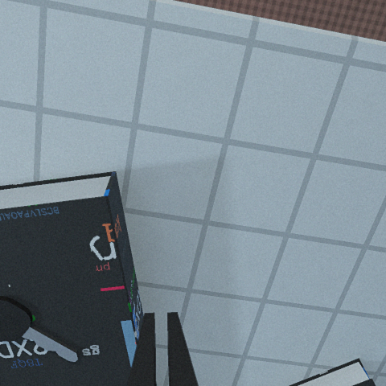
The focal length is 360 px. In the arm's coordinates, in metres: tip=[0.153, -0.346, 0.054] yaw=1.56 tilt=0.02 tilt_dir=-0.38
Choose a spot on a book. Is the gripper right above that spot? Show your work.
Book: at (15, 257)
Going straight down, the gripper lands at: (160, 210)
Gap right in the picture ≈ -0.068 m
Gap up in the picture ≈ -0.007 m
Picture right, in the arm's axes = (cos(yaw), sin(yaw)) = (cos(1.56), sin(1.56)) = (0.011, 1.000)
Picture up, in the arm's axes = (-sin(yaw), cos(yaw)) = (-1.000, 0.011)
Move = gap right · picture right + gap up · picture up = -0.068 · (0.011, 1.000) + (-0.007) · (-1.000, 0.011) = (0.006, -0.068) m
Target = tip + move = (0.153, -0.346) + (0.006, -0.068) = (0.159, -0.414) m
Distance to move = √(0.006² + (-0.068)²) = 0.068 m
Lined up (within 0.02 m)? 0.068 ≥ 0.02, so no
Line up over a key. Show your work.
Key: at (19, 325)
Going straight down, the gripper lands at: (160, 210)
Gap right in the picture ≈ -0.073 m
Gap up in the picture ≈ -0.045 m
Picture right, in the arm's axes = (cos(yaw), sin(yaw)) = (cos(1.56), sin(1.56)) = (0.011, 1.000)
Picture up, in the arm's axes = (-sin(yaw), cos(yaw)) = (-1.000, 0.011)
Move = gap right · picture right + gap up · picture up = -0.073 · (0.011, 1.000) + (-0.045) · (-1.000, 0.011) = (0.044, -0.073) m
Target = tip + move = (0.153, -0.346) + (0.044, -0.073) = (0.197, -0.419) m
Distance to move = √(0.044² + (-0.073)²) = 0.085 m
Already lined up (within 0.02 m)? 0.085 ≥ 0.02, so no
